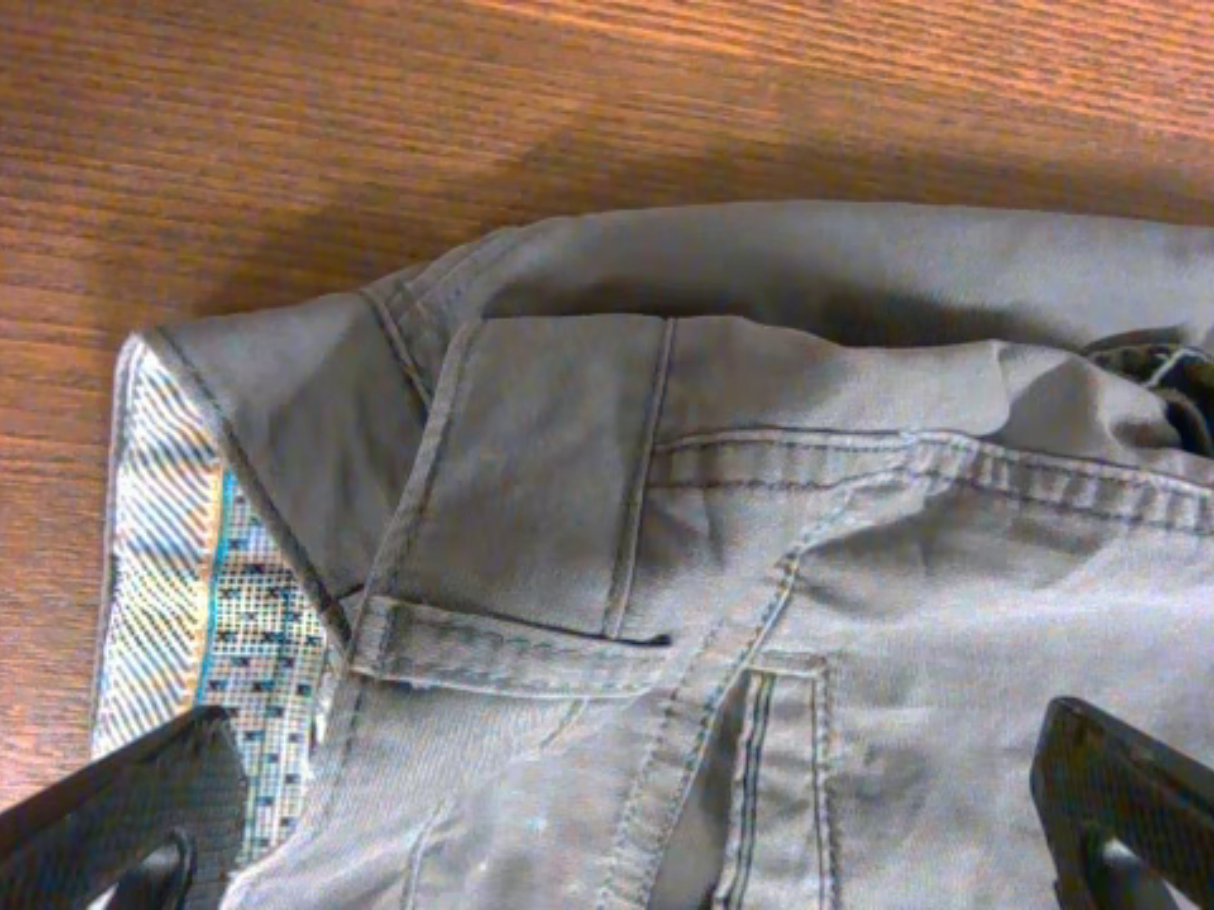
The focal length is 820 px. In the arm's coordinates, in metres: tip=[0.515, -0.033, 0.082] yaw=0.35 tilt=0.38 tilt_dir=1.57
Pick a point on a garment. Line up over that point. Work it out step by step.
Garment: pixel (739, 489)
Going straight down, the gripper lands at: (602, 625)
Offset right in the picture: about 0.025 m
Offset up in the picture: about 0.023 m
Picture right, in the arm's axes = (cos(yaw), sin(yaw)) = (cos(0.35), sin(0.35)) = (0.939, 0.343)
Picture up, in the arm's axes = (-sin(yaw), cos(yaw)) = (-0.343, 0.939)
Move = offset right * picture right + offset up * picture up = 0.025 * (0.939, 0.343) + 0.023 * (-0.343, 0.939) = (0.016, 0.030) m
Goal = tip + move = (0.515, -0.033) + (0.016, 0.030) = (0.531, -0.003) m
Length of the move = sqrt(0.016^2 + 0.030^2) = 0.034 m
Lined up already (within 0.02 m)? 0.034 >= 0.02, so no
